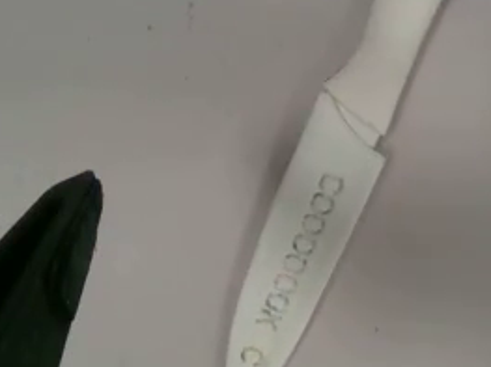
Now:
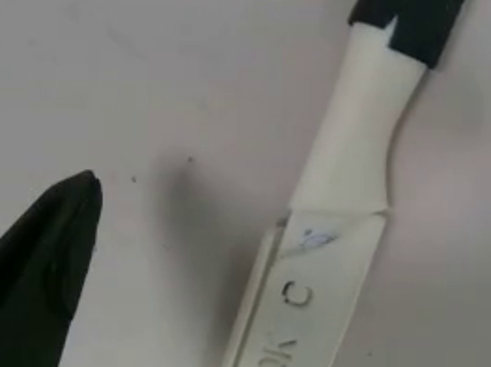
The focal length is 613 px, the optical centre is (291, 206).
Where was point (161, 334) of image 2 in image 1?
[196, 146]
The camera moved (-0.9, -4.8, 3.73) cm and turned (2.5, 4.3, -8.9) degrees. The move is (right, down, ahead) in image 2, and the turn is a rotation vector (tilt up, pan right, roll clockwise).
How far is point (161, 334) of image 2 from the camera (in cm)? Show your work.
In image 1: (196, 146)
Lens distortion: small
Corrected for the turn = (196, 146) rotated by (-2.5, -4.3, 8.9) degrees = (157, 154)
Disparity in y = 154 - 334 = -180 px
Pixels from centre = 154 - 206 = -52 px
Depth = (focal length × move down - pixels from centre × move ahead) / disparity = (613 × (-4.8) - (-52) × 3.73) / (-180) = (-2942.4 - (-193.96)) / (-180) = -2748.44 / (-180) = 15.3 cm
